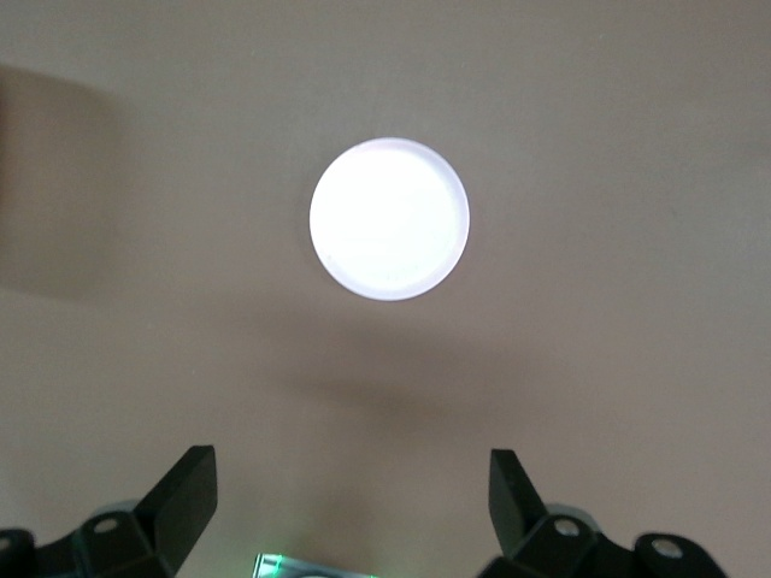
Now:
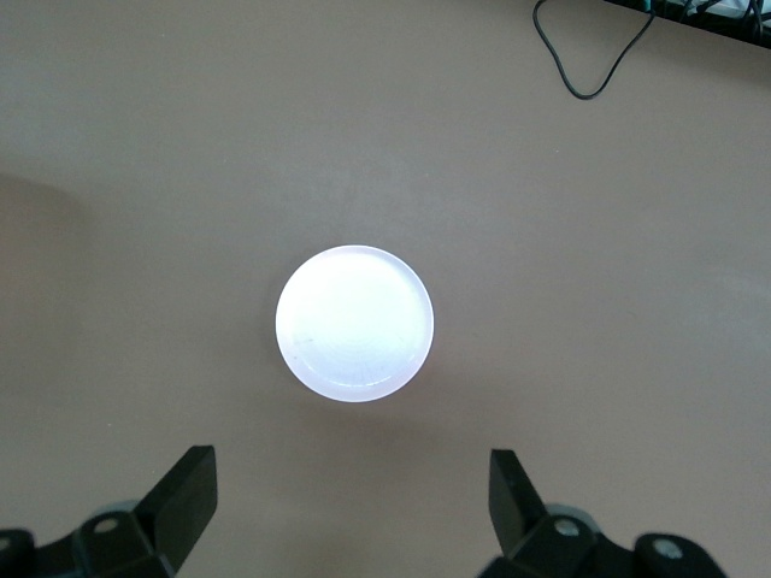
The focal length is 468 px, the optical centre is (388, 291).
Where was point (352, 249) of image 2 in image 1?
[386, 144]
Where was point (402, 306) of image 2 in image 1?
[437, 203]
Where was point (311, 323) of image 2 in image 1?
[345, 221]
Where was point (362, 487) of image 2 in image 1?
[396, 385]
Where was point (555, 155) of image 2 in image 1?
[599, 42]
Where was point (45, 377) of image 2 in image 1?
[85, 279]
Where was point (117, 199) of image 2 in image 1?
[145, 95]
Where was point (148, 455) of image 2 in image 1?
[188, 355]
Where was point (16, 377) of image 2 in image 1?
[57, 279]
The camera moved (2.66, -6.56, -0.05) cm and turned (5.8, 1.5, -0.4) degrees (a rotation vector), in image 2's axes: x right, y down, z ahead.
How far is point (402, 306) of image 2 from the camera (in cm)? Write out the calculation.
Same point in image 1: (437, 203)
Lens distortion: small
With the camera's turn undone = (437, 203) rotated by (-5.8, -1.5, 0.4) degrees = (424, 252)
Shift in y = 252 − 306 = -54 px
Pixels from centre = 252 − 291 = -39 px
Depth = (focal length × move down − pixels from centre × move ahead) ÷ shift = (468 × (-6.56) − (-39) × (-0.05)) ÷ (-54) = (-3070.08 − 1.95) ÷ (-54) = -3072.03 ÷ (-54) = 56.9 cm
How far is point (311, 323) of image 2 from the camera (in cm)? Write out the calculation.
Same point in image 1: (345, 221)
Lens distortion: small
With the camera's turn undone = (345, 221) rotated by (-5.8, -1.5, 0.4) degrees = (333, 268)
Shift in y = 268 − 323 = -55 px
Pixels from centre = 268 − 291 = -23 px
Depth = (focal length × move down − pixels from centre × move ahead) ÷ shift = (468 × (-6.56) − (-23) × (-0.05)) ÷ (-55) = (-3070.08 − 1.15) ÷ (-55) = -3071.23 ÷ (-55) = 55.8 cm
